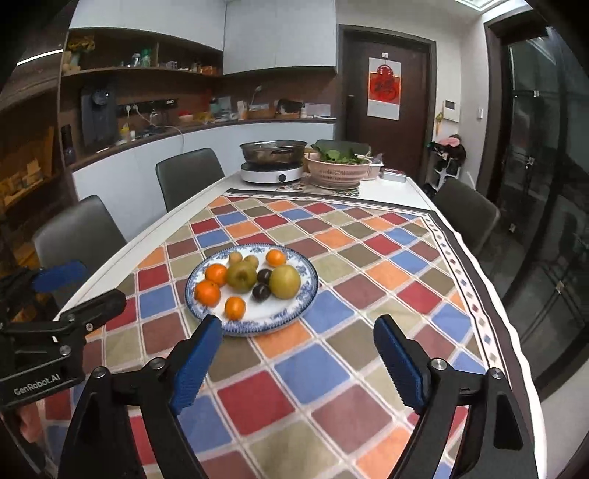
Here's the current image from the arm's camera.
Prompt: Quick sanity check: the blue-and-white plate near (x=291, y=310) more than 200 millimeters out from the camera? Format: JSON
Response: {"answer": true}

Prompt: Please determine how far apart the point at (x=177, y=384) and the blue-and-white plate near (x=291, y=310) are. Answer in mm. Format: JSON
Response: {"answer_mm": 250}

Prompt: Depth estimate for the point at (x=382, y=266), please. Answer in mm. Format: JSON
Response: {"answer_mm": 410}

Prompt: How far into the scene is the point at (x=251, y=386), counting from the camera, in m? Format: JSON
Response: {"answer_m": 0.223}

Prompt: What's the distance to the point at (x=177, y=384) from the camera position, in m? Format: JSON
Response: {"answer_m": 0.062}

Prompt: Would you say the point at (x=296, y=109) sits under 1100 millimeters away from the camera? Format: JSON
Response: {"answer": false}

